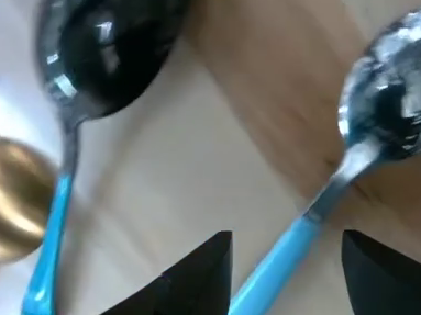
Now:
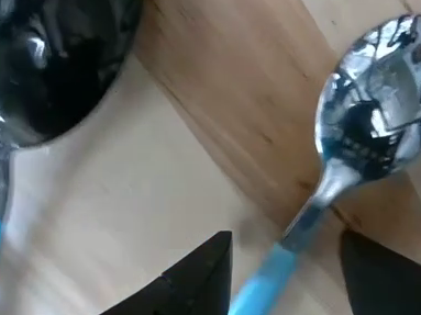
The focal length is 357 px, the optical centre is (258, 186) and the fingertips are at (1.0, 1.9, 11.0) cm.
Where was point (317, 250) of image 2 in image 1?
[340, 221]
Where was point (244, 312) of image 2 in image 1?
[265, 278]
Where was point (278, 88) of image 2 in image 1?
[310, 70]
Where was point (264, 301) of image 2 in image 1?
[284, 269]
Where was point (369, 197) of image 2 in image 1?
[390, 175]
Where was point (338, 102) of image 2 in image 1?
[366, 84]
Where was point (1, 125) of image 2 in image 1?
[74, 99]
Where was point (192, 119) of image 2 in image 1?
[232, 98]
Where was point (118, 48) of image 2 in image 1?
[170, 30]
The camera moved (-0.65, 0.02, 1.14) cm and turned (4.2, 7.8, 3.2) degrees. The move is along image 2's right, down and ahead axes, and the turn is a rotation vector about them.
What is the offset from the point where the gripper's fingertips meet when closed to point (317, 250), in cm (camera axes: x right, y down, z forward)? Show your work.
Same point in image 1: (340, 221)
Lens distortion: small
Without the rotation = (340, 221) rotated by (-4.2, -7.8, -3.2) degrees = (293, 243)
Shift in x = 293 - 317 = -24 px
Pixels from centre = 293 - 258 = 35 px
Depth = (focal length * move right - pixels from centre * move ahead) / shift = (357 * (-0.65) - 35 * 1.14) / (-24) = (-232.05 - 39.9) / (-24) = -271.95 / (-24) = 11.3 cm
Right of the camera = (x - centre x) * depth / focal length = (317 - 258) * 11.3 / 357 = 1.9 cm
Down from the camera = (y - centre y) * depth / focal length = (250 - 186) * 11.3 / 357 = 2.0 cm
Offset = (right, down, depth) - fingertips = (1.9, 2.0, 11.3) - (1.0, 1.9, 11.0) = (0.9, 0.1, 0.3) cm
Is that point where the fingertips would close? yes
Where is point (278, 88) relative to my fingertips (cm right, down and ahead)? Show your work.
Same point in image 1: (310, 70)
Lens distortion: small
Without the rotation = (310, 70) rotated by (-4.2, -7.8, -3.2) degrees = (255, 98)
Shift in x = 255 - 278 = -23 px
Pixels from centre = 255 - 258 = -3 px
Depth = (focal length * move right - pixels from centre * move ahead) / shift = (357 * (-0.65) - (-3) * 1.14) / (-23) = (-232.05 - (-3.42)) / (-23) = -228.63 / (-23) = 9.9 cm
Right of the camera = (x - centre x) * depth / focal length = (278 - 258) * 9.9 / 357 = 0.6 cm
Down from the camera = (y - centre y) * depth / focal length = (88 - 186) * 9.9 / 357 = -2.7 cm
Offset = (right, down, depth) - fingertips = (0.6, -2.7, 9.9) - (1.0, 1.9, 11.0) = (-0.4, -4.6, -1.1) cm
Is that point where the fingertips would close? no
